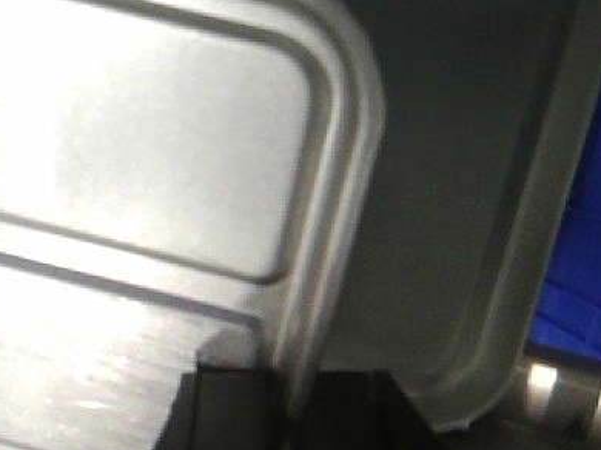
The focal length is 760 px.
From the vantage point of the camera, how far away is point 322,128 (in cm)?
11.5

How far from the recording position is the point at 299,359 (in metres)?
0.115

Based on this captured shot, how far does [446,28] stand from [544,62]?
38 mm

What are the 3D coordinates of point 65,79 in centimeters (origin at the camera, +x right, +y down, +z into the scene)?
(-3.6, -2.3, 11.6)

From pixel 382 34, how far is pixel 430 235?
0.078 metres

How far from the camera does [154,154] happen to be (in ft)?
0.387

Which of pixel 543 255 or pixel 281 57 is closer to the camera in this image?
pixel 281 57

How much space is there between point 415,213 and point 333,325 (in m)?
0.053

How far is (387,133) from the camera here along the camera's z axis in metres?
0.289

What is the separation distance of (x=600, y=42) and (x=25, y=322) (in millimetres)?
227

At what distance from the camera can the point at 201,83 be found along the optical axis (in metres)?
0.115

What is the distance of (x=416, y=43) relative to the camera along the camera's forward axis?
28.5cm

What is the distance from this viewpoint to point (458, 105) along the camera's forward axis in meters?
0.287

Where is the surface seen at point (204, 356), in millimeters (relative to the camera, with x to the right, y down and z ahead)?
(-15, 21, 121)

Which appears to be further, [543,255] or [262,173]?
[543,255]

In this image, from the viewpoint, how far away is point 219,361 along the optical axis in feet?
0.392

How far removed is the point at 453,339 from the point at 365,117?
0.198 meters

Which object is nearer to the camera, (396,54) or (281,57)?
(281,57)

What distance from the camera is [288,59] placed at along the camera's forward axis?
0.372ft

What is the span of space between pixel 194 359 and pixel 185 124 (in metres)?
0.038

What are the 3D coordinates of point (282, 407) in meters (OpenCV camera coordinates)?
(-0.003, 0.026, 0.108)
